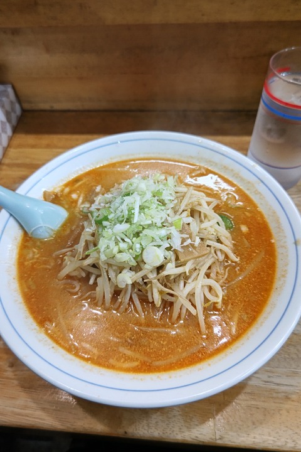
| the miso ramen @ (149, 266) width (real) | 20.8 centimeters |
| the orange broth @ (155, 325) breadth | 20.4 centimeters |
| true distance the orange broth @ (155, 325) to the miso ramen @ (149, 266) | 4.7 centimeters |
